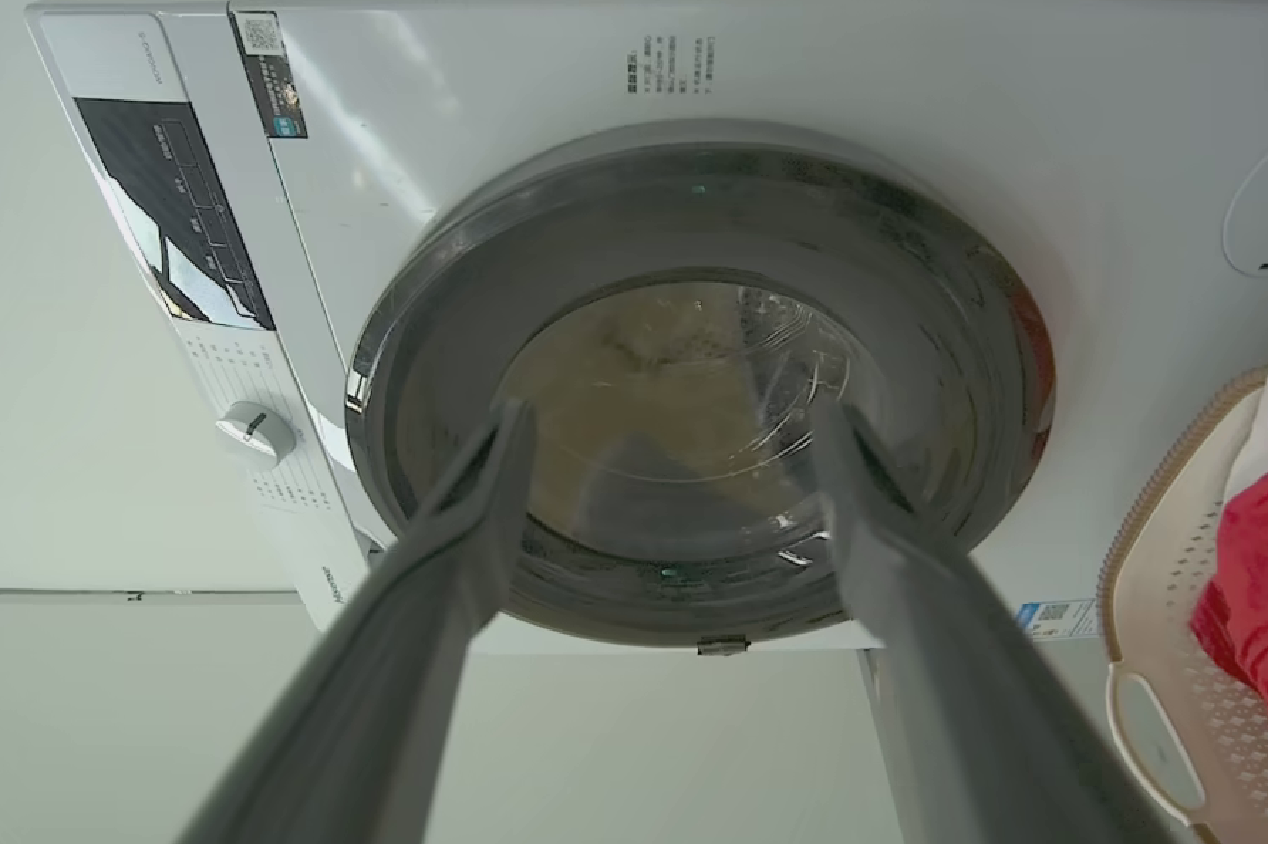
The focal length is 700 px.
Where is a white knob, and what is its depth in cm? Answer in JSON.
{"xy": [255, 432], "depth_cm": 51.7}
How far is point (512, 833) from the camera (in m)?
1.159
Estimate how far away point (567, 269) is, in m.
0.402
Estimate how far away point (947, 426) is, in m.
0.482
